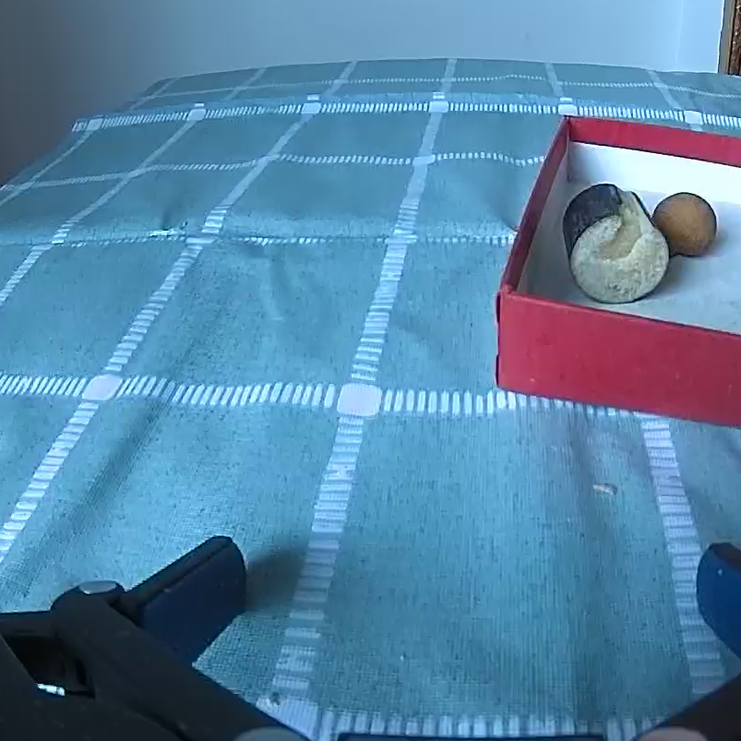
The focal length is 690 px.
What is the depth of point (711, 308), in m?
0.247
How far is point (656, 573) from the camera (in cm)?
15.8
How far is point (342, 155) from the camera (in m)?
0.380
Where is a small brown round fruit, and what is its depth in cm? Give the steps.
Location: (688, 223)
Edges: (670, 194), (705, 252)
Size in pixels = sqrt((705 - 670)^2 + (252 - 194)^2) = 68 px
Actual size: about 2.8 cm
Distance from the camera = focal length * actual size / size in pixels = 690 * 2.8 / 68 = 28.4 cm
